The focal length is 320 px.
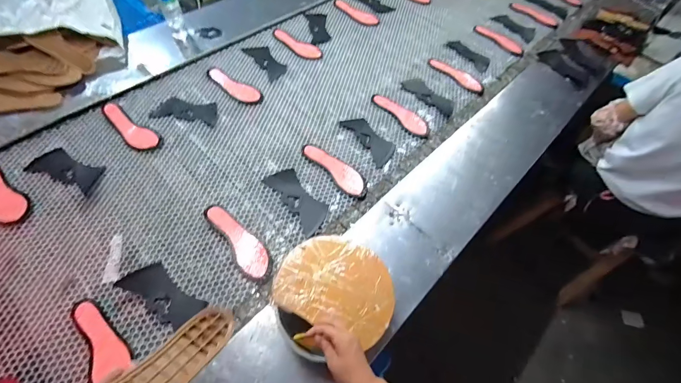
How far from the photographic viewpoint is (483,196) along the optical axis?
34.48 inches

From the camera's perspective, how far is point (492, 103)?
1.124 meters

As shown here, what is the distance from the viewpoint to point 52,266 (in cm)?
73.5

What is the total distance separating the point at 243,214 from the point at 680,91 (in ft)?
3.944

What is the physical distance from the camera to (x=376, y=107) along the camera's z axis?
3.525 ft

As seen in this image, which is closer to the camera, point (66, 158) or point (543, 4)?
point (66, 158)

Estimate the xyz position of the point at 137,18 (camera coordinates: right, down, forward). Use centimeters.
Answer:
(-76.6, -65.2, 120.0)

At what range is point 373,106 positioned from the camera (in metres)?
1.079

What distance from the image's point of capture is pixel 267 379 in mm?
613

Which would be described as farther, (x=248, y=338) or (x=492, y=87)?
(x=492, y=87)

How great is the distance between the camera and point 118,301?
69.8cm

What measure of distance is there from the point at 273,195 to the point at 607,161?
1061mm

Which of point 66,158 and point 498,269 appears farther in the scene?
point 498,269

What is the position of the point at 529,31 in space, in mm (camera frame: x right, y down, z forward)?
(836, -708, 1407)

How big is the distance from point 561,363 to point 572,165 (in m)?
0.824

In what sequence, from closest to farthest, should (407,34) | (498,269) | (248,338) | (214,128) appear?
(248,338) → (214,128) → (407,34) → (498,269)

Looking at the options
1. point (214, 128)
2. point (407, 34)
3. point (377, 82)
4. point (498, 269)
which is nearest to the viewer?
point (214, 128)

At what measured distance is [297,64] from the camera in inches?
45.60

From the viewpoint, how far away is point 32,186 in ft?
2.712

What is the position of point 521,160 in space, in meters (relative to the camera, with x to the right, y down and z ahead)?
(0.543, -0.093, 0.954)

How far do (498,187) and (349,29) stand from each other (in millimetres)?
868

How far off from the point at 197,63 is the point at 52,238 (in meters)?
0.692

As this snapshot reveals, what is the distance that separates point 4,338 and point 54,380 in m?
0.155
